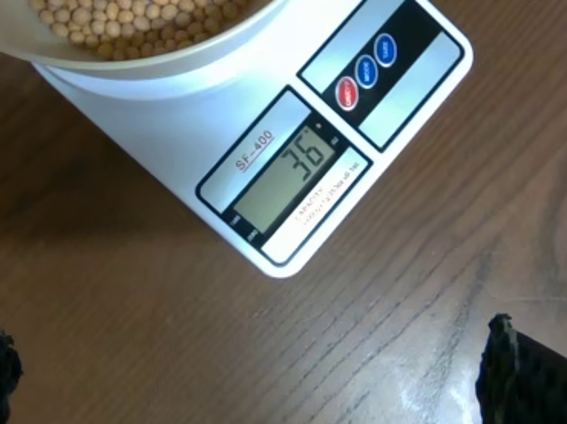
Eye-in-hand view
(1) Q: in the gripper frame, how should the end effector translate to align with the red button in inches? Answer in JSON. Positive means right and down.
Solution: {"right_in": 1.8, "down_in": -0.3}
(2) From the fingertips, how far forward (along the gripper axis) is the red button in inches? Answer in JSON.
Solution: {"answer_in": 6.6}
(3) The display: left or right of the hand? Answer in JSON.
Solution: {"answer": "right"}
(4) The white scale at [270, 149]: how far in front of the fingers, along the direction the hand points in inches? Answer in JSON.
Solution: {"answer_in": 5.9}
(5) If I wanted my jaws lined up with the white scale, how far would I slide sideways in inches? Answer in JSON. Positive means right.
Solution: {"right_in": 0.3}
